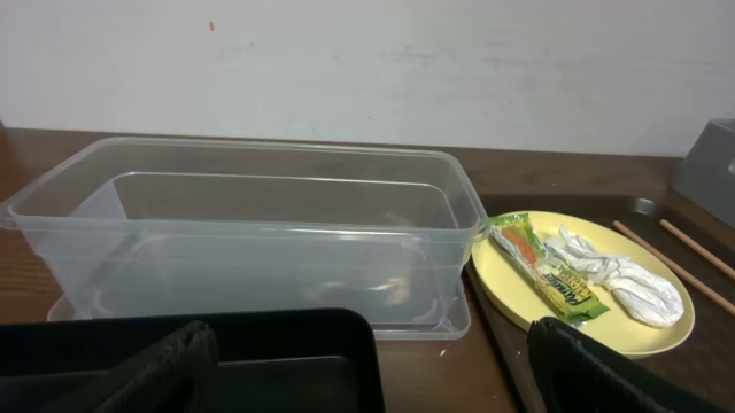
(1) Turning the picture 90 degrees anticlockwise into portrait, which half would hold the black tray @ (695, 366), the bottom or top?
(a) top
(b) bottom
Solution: (a)
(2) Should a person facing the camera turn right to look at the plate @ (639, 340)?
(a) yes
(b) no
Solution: (b)
